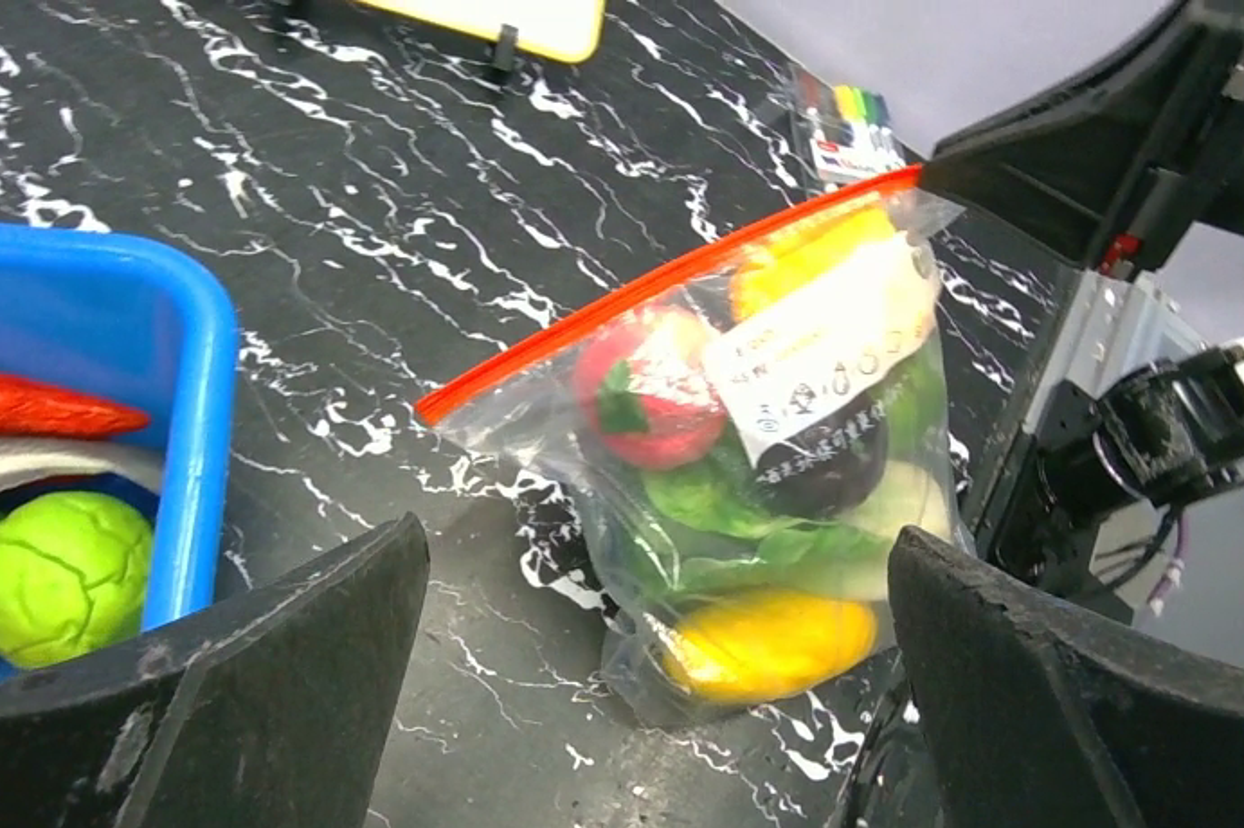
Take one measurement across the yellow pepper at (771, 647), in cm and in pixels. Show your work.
Actual span ≈ 4.9 cm
Endpoints: (757, 592), (784, 696)
Span in the image = √((784 − 757)² + (696 − 592)²) = 107 px
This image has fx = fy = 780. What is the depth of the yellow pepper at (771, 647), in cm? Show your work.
Distance from the camera = focal length × actual span / span in the image = 780 × 4.9 / 107 = 35.7 cm
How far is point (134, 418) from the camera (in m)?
0.342
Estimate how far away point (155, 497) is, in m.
0.331
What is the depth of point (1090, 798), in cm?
7.7
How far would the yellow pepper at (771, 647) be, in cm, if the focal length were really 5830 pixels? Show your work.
Distance from the camera = focal length × actual span / span in the image = 5830 × 4.9 / 107 = 267.0 cm
